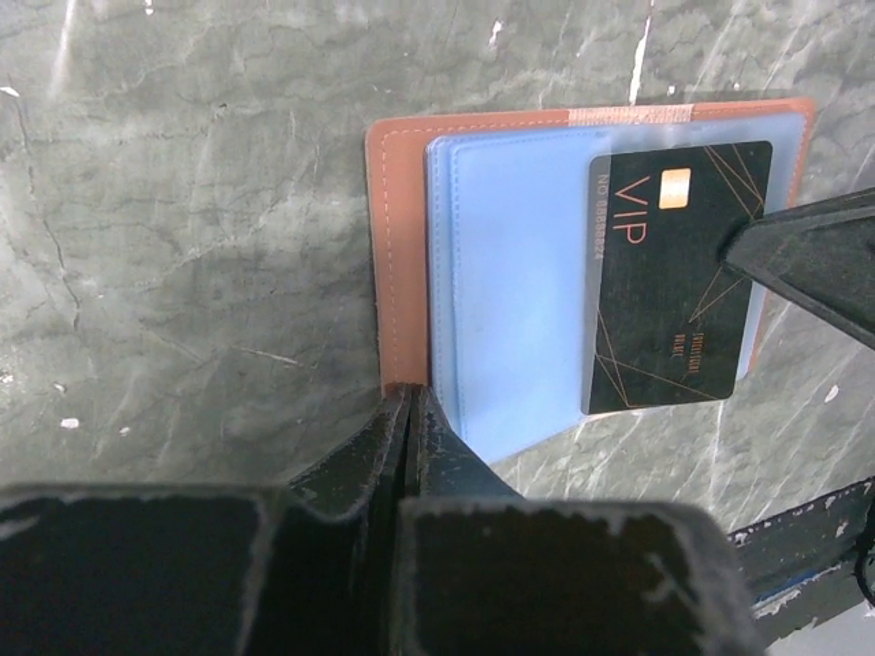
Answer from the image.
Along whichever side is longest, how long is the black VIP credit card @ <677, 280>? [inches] approx. 3 in
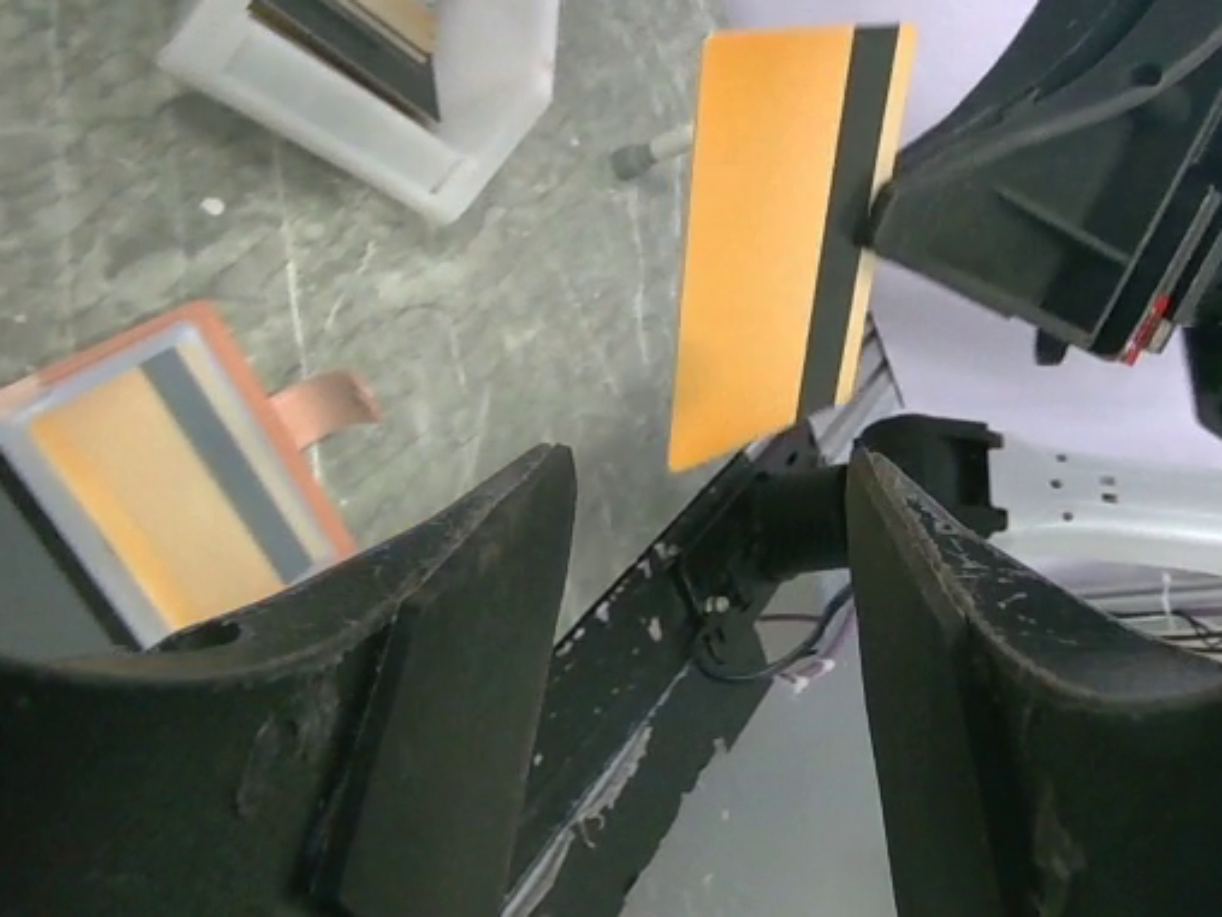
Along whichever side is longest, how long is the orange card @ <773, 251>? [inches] approx. 3 in
